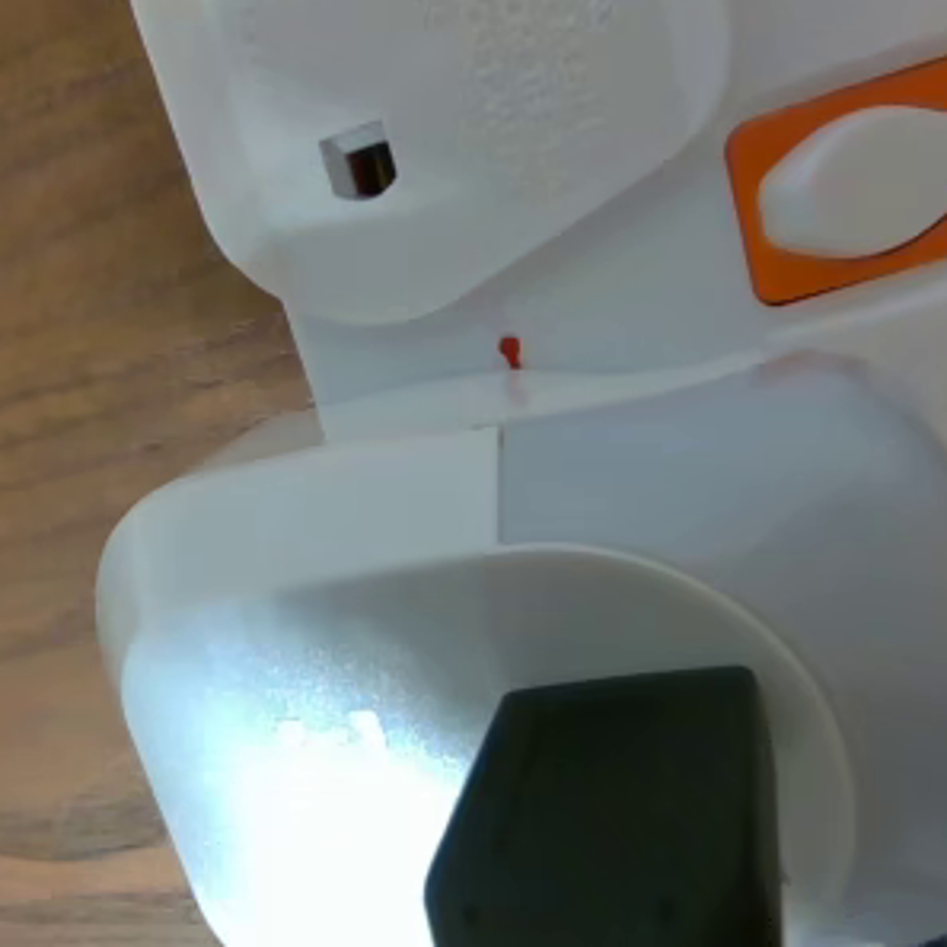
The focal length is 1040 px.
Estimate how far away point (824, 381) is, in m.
0.070
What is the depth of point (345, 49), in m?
0.088
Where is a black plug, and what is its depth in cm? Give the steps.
Position in the image: (601, 875)
Edges: (430, 890), (777, 868)
Apparent size = √((777 - 430)² + (890 - 868)²) = 348 px
Real size ≈ 1.6 cm
Depth = focal length × real size / apparent size = 1040 × 1.6 / 348 = 4.8 cm
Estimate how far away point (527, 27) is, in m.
0.083
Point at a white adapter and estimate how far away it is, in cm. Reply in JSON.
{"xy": [607, 167], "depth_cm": 8.5}
